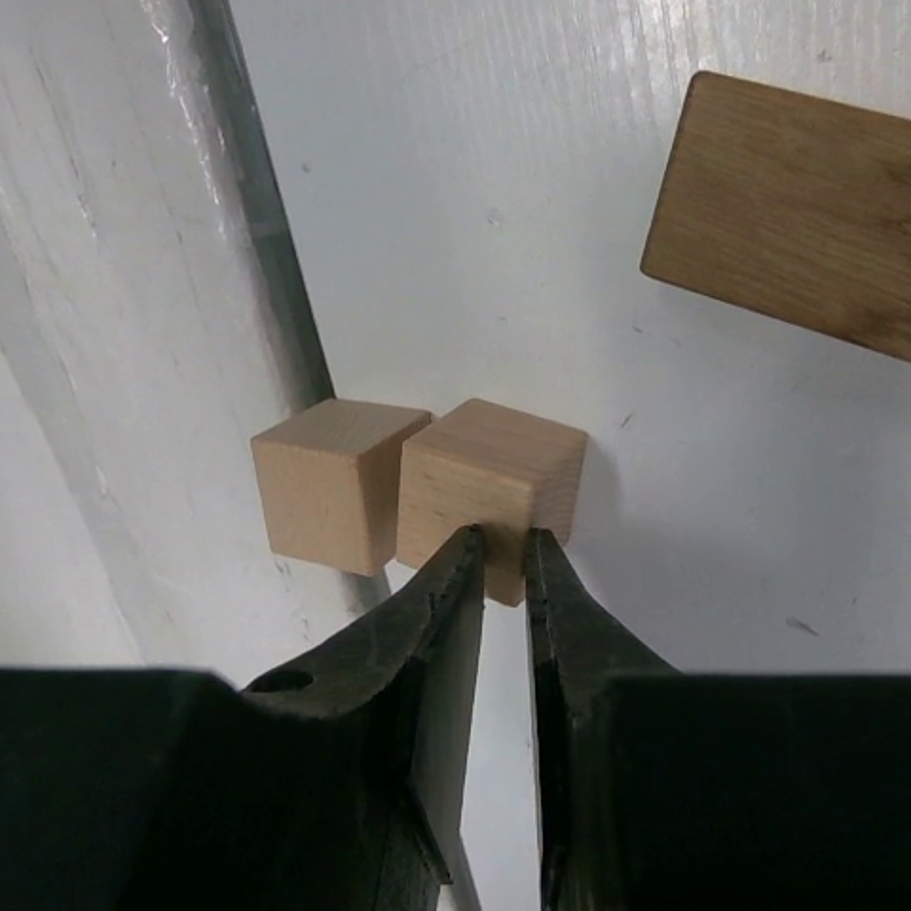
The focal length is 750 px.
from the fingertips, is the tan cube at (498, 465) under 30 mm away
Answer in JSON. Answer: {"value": true}
